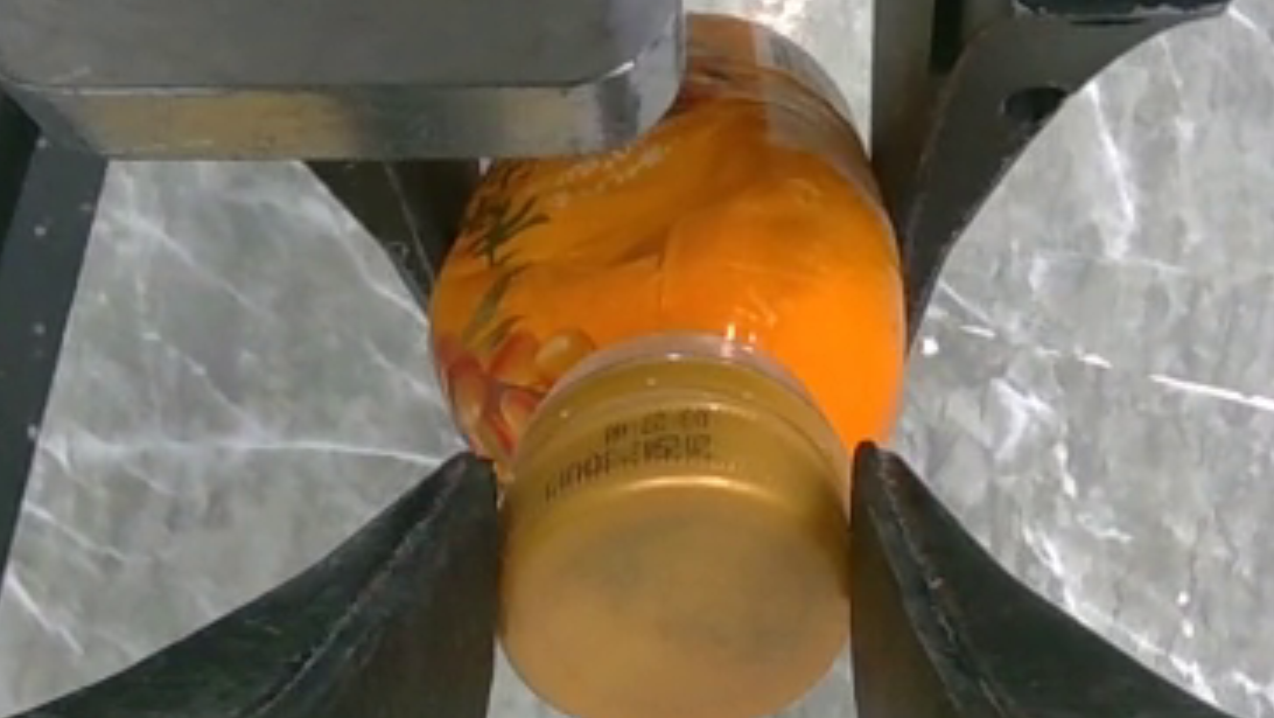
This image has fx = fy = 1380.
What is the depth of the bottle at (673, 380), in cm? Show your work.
Real size: about 5.9 cm
Endpoints: (462, 431), (905, 326)
Size in the image = sqrt((905 - 462)^2 + (431 - 326)^2) = 455 px
Depth = focal length * real size / size in the image = 1380 * 5.9 / 455 = 17.9 cm
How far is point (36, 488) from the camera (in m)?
0.400
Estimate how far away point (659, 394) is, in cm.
14.7
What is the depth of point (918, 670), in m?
0.097
